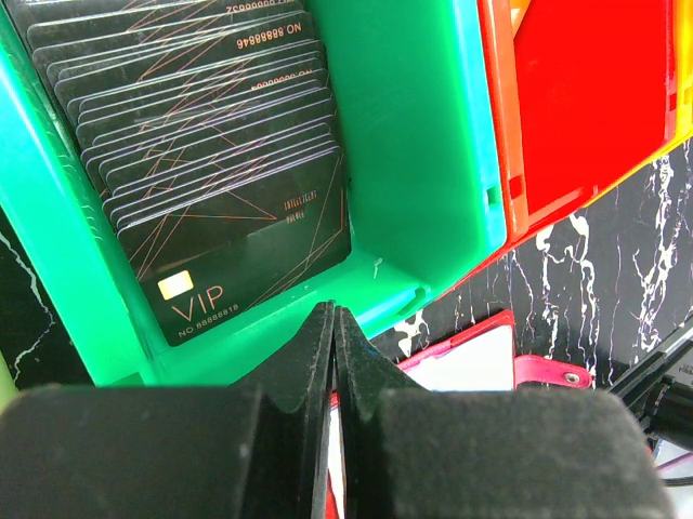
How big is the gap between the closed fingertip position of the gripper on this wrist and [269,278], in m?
0.041

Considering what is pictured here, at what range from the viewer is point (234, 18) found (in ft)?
0.456

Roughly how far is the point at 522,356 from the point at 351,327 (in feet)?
0.741

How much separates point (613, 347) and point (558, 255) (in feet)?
0.474

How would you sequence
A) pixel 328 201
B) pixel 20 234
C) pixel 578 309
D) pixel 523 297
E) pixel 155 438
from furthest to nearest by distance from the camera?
1. pixel 578 309
2. pixel 523 297
3. pixel 328 201
4. pixel 20 234
5. pixel 155 438

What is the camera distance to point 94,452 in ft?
0.100

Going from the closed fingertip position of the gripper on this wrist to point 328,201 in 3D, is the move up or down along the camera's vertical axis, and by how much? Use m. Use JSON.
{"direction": "up", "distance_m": 0.044}

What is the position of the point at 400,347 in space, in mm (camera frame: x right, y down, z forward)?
(34, 47, 235)

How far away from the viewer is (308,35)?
0.153 metres

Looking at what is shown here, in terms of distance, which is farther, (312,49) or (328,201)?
(328,201)

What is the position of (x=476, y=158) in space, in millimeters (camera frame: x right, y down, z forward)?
(42, -32, 130)

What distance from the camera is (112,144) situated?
0.424ft

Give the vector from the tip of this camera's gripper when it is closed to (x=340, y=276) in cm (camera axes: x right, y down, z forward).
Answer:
(0.3, -1.2, 4.2)

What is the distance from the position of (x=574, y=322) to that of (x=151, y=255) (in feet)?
1.043

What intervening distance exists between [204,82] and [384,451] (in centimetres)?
13.8

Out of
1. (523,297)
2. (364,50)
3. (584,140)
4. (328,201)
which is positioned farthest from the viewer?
(523,297)

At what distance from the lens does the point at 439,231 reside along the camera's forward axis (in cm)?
15.5

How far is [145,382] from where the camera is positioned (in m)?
0.089

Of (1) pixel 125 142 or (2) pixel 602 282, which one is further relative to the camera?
(2) pixel 602 282

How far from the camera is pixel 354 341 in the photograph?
0.346 feet

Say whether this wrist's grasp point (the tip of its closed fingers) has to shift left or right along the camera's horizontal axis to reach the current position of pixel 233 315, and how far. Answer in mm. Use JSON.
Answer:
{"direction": "left", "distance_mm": 41}

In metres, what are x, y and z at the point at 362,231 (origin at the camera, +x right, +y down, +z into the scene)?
(0.011, -0.014, 0.197)

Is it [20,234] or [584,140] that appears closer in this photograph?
[20,234]

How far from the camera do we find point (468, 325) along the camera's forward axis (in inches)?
10.36

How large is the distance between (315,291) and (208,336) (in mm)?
48

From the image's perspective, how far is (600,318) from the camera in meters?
0.356
